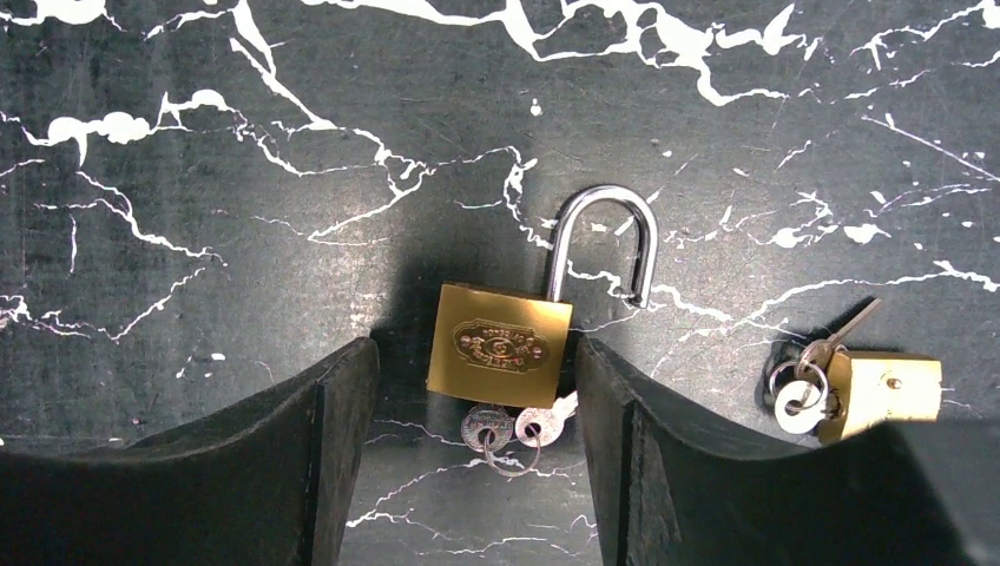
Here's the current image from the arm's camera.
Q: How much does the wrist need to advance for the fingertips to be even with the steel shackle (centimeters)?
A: 3.1 centimetres
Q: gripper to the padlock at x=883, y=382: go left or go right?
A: Right
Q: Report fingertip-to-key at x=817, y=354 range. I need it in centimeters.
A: 10.0 centimetres
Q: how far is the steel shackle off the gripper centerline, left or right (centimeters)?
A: Right by 4.0 centimetres
